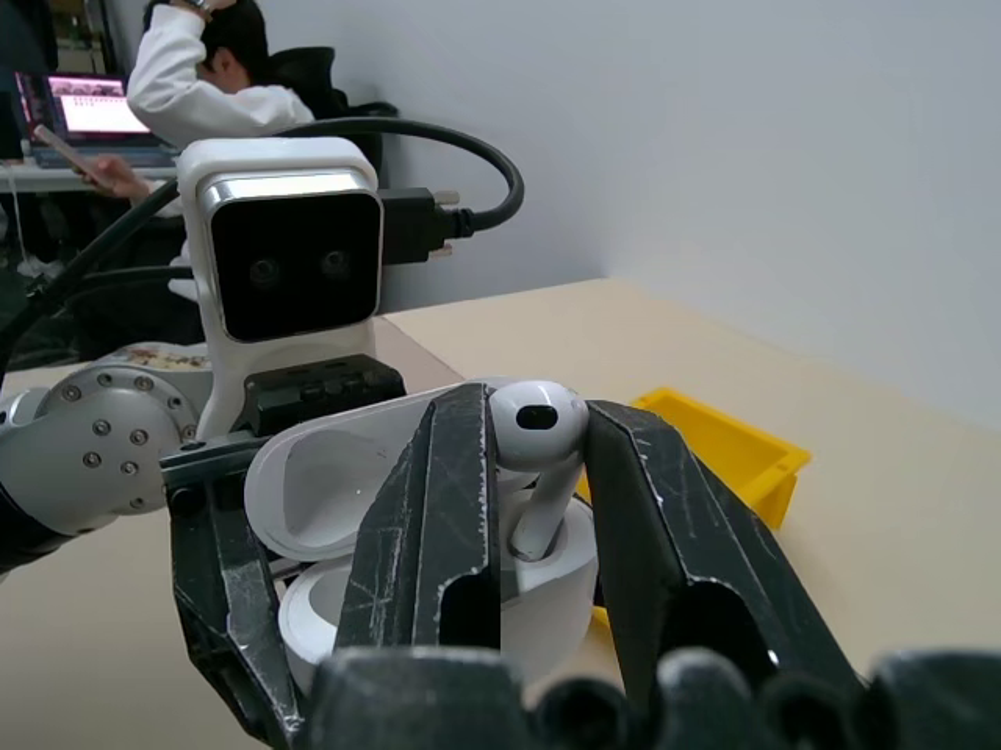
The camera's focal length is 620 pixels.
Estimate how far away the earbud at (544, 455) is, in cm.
10.3
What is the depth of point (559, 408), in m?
0.10
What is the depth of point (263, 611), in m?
0.11
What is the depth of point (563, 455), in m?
0.10
